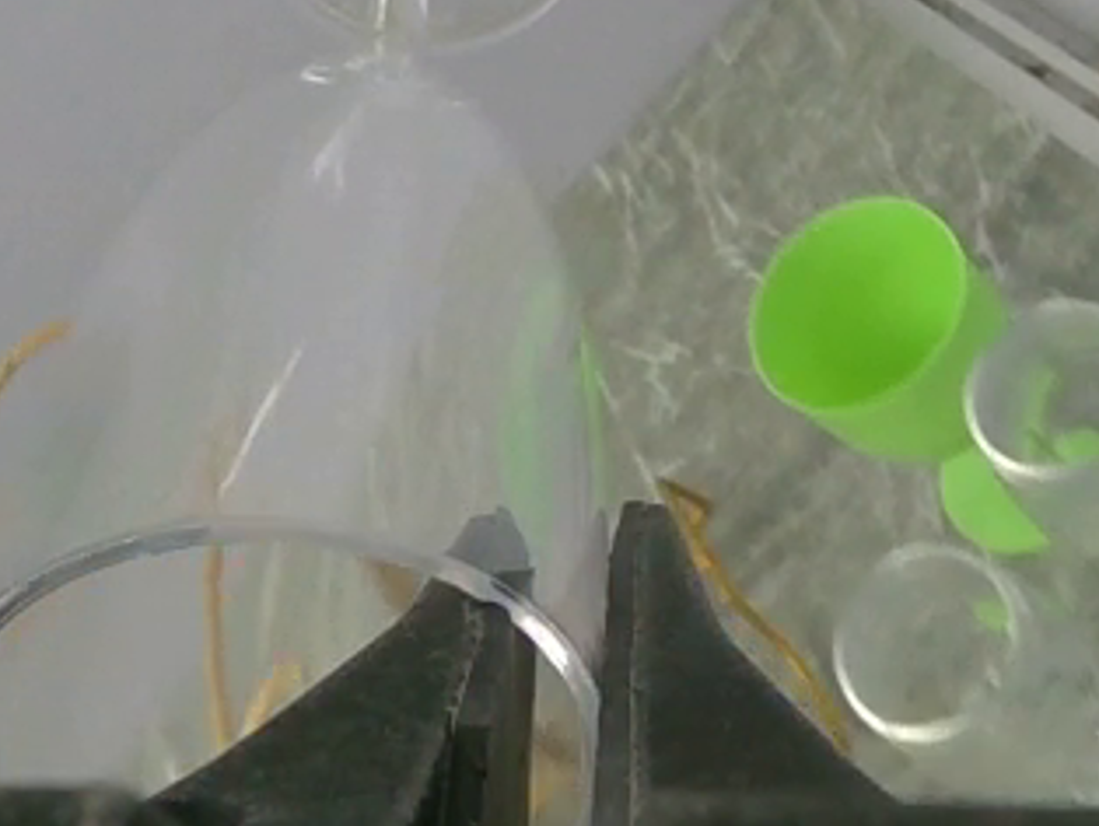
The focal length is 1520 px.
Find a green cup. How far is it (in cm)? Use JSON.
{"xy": [883, 316], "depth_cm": 56.8}
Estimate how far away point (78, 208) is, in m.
0.746
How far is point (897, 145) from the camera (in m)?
0.767
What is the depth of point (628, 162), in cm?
86.9
